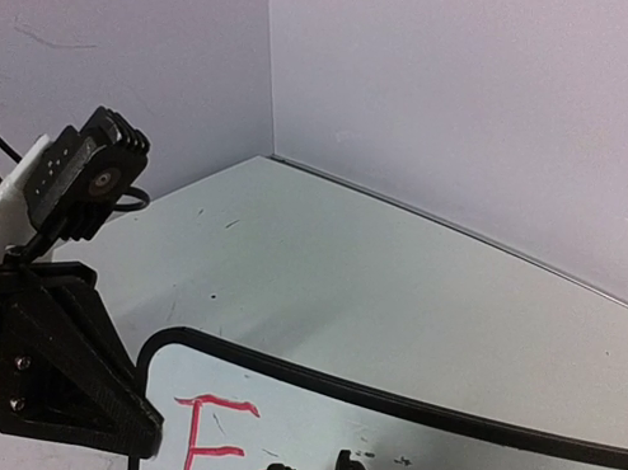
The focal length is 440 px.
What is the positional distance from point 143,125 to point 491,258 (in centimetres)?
53.1

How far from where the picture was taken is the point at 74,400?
0.155 metres

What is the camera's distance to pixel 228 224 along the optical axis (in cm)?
59.7

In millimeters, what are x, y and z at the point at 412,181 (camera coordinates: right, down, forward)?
(151, -84, 659)

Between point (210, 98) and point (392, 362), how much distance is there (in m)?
0.528

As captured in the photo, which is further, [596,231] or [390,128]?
[390,128]

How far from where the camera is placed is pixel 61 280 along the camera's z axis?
0.174m

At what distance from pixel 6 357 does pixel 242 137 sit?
683mm

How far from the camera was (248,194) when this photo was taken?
0.672 m

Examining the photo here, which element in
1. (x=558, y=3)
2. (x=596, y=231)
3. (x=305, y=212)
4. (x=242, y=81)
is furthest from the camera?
(x=242, y=81)

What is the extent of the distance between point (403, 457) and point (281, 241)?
0.449 metres

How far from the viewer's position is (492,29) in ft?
1.552

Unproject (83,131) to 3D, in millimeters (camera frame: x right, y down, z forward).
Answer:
(-85, -39, 145)

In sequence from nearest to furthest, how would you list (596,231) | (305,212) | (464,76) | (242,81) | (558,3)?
(558,3) → (596,231) → (464,76) → (305,212) → (242,81)

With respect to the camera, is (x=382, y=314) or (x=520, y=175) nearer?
(x=382, y=314)

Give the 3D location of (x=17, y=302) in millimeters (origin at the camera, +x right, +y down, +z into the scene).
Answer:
(-114, 24, 141)

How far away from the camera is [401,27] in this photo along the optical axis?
0.561 meters

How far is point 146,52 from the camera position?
57.8cm

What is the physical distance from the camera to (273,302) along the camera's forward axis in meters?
0.458

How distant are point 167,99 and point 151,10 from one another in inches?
5.63

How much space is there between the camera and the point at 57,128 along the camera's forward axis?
1.690 feet

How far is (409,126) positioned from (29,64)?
1.746 feet

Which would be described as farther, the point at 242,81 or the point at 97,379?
the point at 242,81
